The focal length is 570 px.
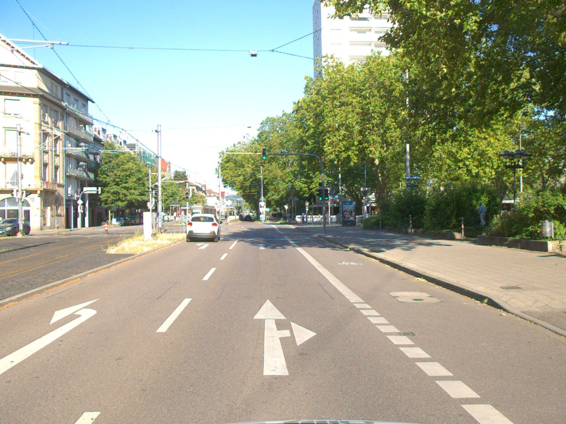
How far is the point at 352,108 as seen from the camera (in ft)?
174

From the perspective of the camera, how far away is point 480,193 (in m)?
43.9

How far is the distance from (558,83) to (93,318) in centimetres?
2453

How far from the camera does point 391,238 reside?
1273 inches

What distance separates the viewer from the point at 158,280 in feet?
46.0

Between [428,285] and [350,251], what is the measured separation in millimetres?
12165

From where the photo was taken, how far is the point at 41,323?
840 cm

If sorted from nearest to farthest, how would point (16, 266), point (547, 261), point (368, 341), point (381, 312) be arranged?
point (368, 341) < point (381, 312) < point (547, 261) < point (16, 266)

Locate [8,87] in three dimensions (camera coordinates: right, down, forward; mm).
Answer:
(-32146, -13940, 67833)

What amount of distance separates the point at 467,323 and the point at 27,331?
627 centimetres

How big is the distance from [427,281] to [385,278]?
1221 mm

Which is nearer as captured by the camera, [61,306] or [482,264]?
[61,306]

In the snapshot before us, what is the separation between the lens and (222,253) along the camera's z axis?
79.2 ft

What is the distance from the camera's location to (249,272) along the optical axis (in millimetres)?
16068

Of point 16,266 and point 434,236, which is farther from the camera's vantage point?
point 434,236

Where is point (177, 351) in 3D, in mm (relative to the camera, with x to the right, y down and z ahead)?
(-1248, 1570, 6804)

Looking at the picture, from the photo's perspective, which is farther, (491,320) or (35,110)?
(35,110)

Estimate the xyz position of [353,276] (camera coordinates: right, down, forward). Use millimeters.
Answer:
(1899, 1658, 15340)

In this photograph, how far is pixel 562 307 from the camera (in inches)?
369

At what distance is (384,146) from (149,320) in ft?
171

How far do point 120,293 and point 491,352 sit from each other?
7666 millimetres

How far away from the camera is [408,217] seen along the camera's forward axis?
1437 inches

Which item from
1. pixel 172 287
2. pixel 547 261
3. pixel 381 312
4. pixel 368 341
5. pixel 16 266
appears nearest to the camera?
pixel 368 341
